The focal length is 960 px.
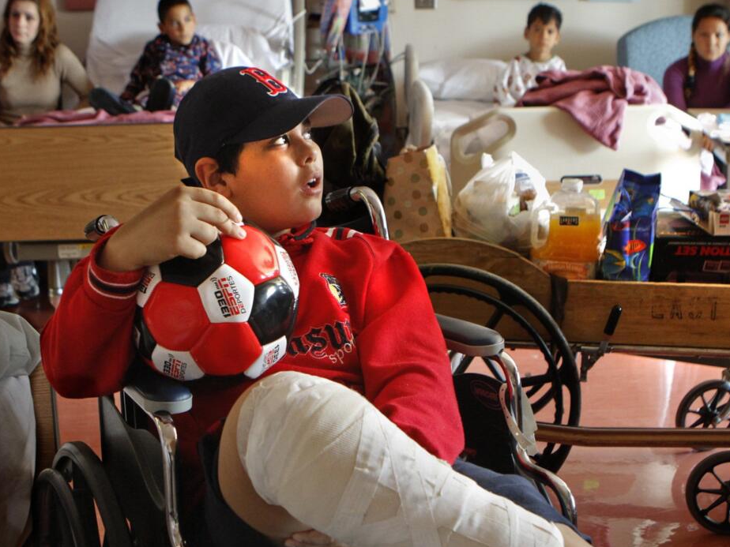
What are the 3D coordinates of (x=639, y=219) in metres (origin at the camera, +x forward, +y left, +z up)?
(1.78, -0.51, 0.10)

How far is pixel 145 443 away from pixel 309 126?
48 cm

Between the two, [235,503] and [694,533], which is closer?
[235,503]

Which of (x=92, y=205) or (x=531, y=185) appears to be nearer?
(x=531, y=185)

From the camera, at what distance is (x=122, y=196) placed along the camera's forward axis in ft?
10.2

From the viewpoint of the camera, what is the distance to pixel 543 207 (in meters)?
1.93

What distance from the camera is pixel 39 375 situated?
159 cm

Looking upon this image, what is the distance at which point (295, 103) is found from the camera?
120 cm

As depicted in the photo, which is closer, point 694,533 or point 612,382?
point 694,533

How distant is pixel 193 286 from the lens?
3.48ft

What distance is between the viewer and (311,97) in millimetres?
1255

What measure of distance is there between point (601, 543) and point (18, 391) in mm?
1156

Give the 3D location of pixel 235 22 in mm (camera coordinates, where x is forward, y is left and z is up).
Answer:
(4214, 572, 1105)

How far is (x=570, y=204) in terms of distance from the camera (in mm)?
1847

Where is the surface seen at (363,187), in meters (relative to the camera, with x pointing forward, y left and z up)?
(1.69, 0.00, 0.15)

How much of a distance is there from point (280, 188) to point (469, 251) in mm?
724

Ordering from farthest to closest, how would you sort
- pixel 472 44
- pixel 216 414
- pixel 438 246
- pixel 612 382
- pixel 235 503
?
pixel 472 44, pixel 612 382, pixel 438 246, pixel 216 414, pixel 235 503

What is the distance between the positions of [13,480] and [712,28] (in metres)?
3.41

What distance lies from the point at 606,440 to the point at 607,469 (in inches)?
18.9

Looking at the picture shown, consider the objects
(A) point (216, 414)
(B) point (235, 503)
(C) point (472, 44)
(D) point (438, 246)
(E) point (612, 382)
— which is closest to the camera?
(B) point (235, 503)

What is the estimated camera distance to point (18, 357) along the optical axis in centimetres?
152

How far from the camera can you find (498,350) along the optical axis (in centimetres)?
130

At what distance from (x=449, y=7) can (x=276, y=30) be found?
1.05 metres
